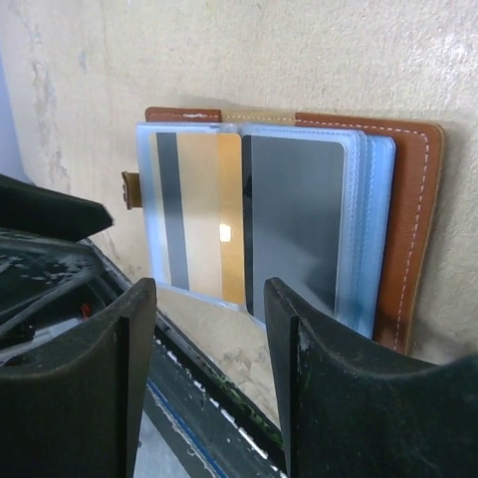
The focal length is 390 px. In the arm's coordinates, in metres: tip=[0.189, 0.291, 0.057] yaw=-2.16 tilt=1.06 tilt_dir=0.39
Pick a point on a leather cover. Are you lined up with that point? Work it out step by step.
Leather cover: pixel (419, 139)
Where the gripper would land, going straight down: (274, 265)
Offset right in the picture ≈ 0.051 m
Offset up in the picture ≈ 0.057 m
Picture right, in the arm's axes = (cos(yaw), sin(yaw)) = (cos(-2.16), sin(-2.16)) = (-0.556, -0.831)
Picture up, in the arm's axes = (-sin(yaw), cos(yaw)) = (0.831, -0.556)
Move = offset right × picture right + offset up × picture up = 0.051 × (-0.556, -0.831) + 0.057 × (0.831, -0.556) = (0.019, -0.074) m
New position = tip + move = (0.189, 0.291) + (0.019, -0.074) = (0.208, 0.217) m
Distance to move = √(0.019² + (-0.074)²) = 0.076 m
Lined up (within 0.02 m)? 0.076 ≥ 0.02, so no
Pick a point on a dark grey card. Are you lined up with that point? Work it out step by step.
Dark grey card: pixel (293, 176)
Where the gripper would land, going straight down: (274, 265)
Offset right in the picture ≈ 0.009 m
Offset up in the picture ≈ 0.039 m
Picture right, in the arm's axes = (cos(yaw), sin(yaw)) = (cos(-2.16), sin(-2.16)) = (-0.556, -0.831)
Picture up, in the arm's axes = (-sin(yaw), cos(yaw)) = (0.831, -0.556)
Move = offset right × picture right + offset up × picture up = 0.009 × (-0.556, -0.831) + 0.039 × (0.831, -0.556) = (0.027, -0.029) m
New position = tip + move = (0.189, 0.291) + (0.027, -0.029) = (0.216, 0.262) m
Distance to move = √(0.027² + (-0.029)²) = 0.040 m
Lined up (within 0.02 m)? 0.040 ≥ 0.02, so no
